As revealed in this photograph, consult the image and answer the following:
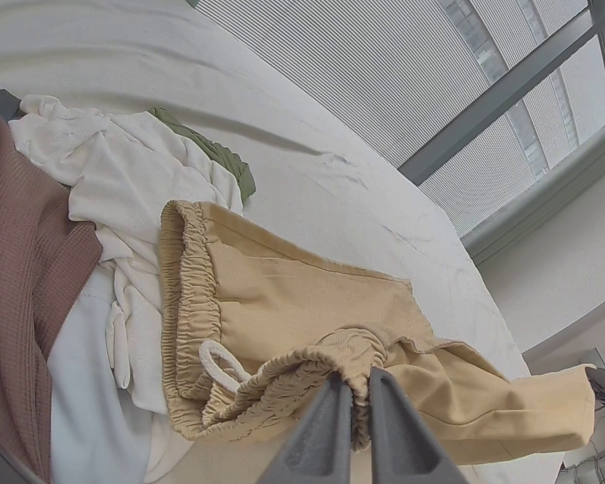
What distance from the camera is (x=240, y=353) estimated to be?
0.180 metres

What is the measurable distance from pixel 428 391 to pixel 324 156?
0.631 metres

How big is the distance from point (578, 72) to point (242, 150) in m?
1.909

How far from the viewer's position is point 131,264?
7.01 inches

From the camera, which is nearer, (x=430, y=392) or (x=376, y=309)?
(x=430, y=392)

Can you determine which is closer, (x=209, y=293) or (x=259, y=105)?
(x=209, y=293)

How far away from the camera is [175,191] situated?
0.230 meters

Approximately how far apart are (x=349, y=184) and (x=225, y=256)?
1.671 ft

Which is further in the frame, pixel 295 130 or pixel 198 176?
pixel 295 130

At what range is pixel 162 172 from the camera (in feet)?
0.761

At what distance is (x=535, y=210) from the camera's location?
1415 millimetres

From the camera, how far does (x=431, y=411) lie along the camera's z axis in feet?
0.300

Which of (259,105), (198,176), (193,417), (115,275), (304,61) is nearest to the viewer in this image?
(193,417)

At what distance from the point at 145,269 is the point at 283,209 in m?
0.251

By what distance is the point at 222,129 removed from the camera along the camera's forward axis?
42.8 cm

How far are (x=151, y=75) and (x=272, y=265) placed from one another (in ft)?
1.231

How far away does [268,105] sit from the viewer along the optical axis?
61.2 centimetres

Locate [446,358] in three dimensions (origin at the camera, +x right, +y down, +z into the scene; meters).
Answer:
(0.063, 0.054, 0.104)

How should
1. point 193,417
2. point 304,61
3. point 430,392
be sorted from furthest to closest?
point 304,61, point 193,417, point 430,392

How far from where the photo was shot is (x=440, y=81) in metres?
1.086

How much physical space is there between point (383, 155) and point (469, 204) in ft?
2.292

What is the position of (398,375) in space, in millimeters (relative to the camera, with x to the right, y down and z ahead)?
(34, 51, 91)

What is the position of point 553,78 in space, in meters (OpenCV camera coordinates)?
(1.338, -0.916, 0.904)
